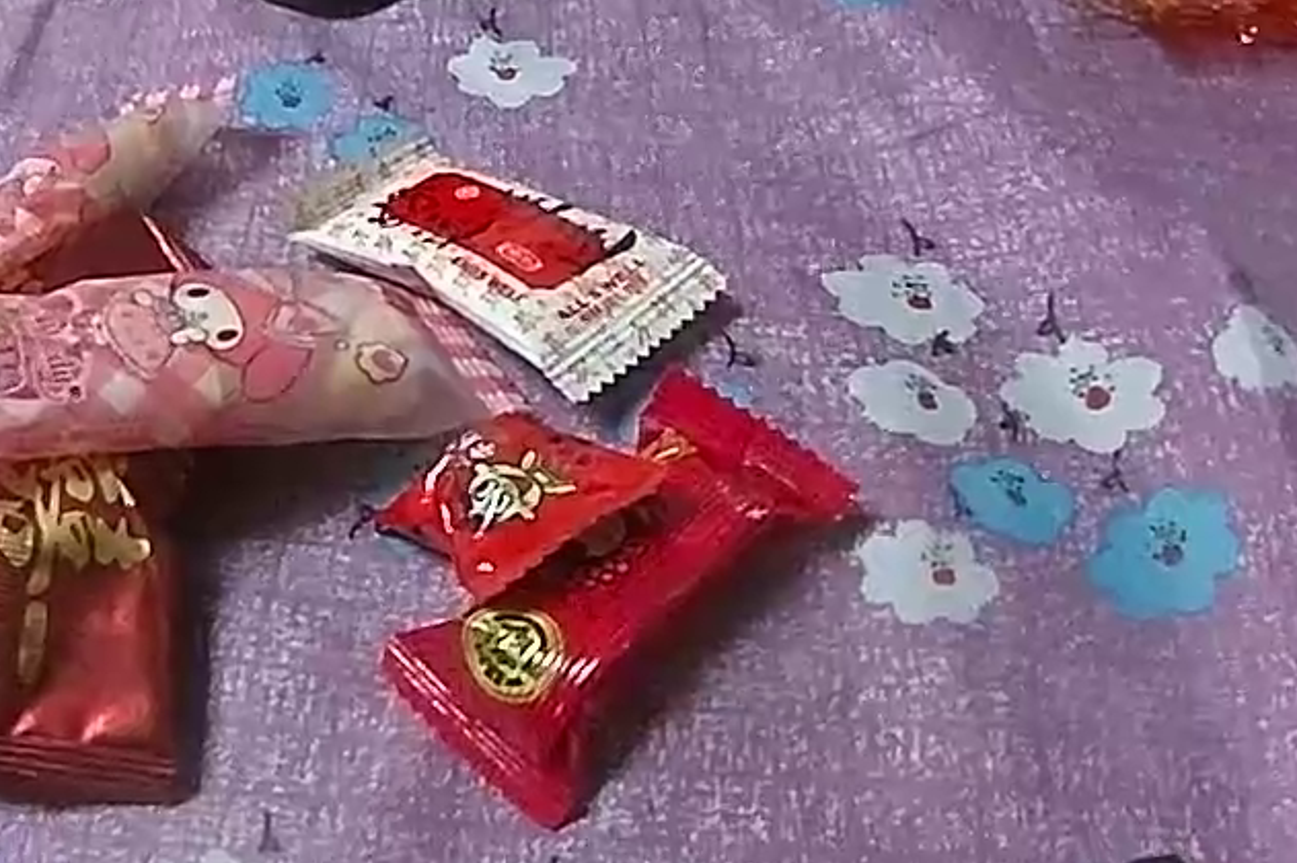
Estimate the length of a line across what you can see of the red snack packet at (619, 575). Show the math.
Actual span ~ 6.7 cm
Opposite edges: (460, 754), (759, 420)
Apparent span = sqrt((759 - 460)**2 + (754 - 420)**2) = 448 px
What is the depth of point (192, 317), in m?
0.19
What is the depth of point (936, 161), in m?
0.23
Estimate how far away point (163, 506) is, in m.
0.18
